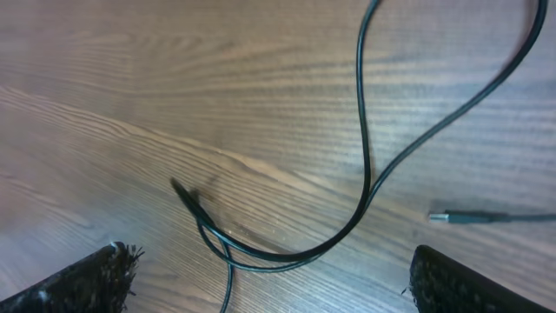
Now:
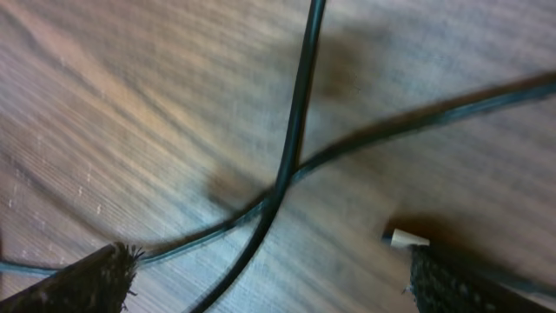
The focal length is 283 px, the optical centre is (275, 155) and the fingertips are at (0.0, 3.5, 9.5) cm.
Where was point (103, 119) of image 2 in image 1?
[281, 192]
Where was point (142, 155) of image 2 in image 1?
[302, 203]
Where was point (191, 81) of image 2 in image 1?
[318, 163]
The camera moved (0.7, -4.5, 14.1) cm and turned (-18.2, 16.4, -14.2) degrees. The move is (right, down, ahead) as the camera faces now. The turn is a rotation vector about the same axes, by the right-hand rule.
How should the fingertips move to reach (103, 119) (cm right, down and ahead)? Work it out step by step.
Match in image 1: (281, 192)
Lens distortion: small
Without the rotation = (281, 192) rotated by (18.2, -16.4, 14.2) degrees = (200, 91)
Disparity in x = 200 − 103 = 97 px
Pixels from centre = 200 − 275 = -75 px
Depth = (focal length × move right − pixels from centre × move ahead) / disparity = (283 × 0.7 − (-75) × 14.1) / 97 = (198.1 − (-1057.5)) / 97 = 1255.6 / 97 = 12.9 cm
Right of the camera = (x − centre x) × depth / focal length = (103 − 275) × 12.9 / 283 = -7.8 cm
Down from the camera = (y − centre y) × depth / focal length = (119 − 155) × 12.9 / 283 = -1.6 cm
From the fingertips = (right, down, depth) − fingertips = (-7.8, -1.6, 12.9) − (0.0, 3.5, 9.5) = (-7.8, -5.1, 3.4) cm
Between the fingers? no
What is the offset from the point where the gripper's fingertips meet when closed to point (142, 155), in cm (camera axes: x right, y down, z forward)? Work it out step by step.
Match in image 1: (302, 203)
Lens distortion: small
Without the rotation = (302, 203) rotated by (18.2, -16.4, 14.2) degrees = (219, 108)
Disparity in x = 219 − 142 = 77 px
Pixels from centre = 219 − 275 = -56 px
Depth = (focal length × move right − pixels from centre × move ahead) / disparity = (283 × 0.7 − (-56) × 14.1) / 77 = (198.1 − (-789.6)) / 77 = 987.7 / 77 = 12.8 cm
Right of the camera = (x − centre x) × depth / focal length = (142 − 275) × 12.8 / 283 = -6.0 cm
Down from the camera = (y − centre y) × depth / focal length = (155 − 155) × 12.8 / 283 = 0.0 cm
From the fingertips = (right, down, depth) − fingertips = (-6.0, 0.0, 12.8) − (0.0, 3.5, 9.5) = (-6.0, -3.5, 3.3) cm
Between the fingers? no
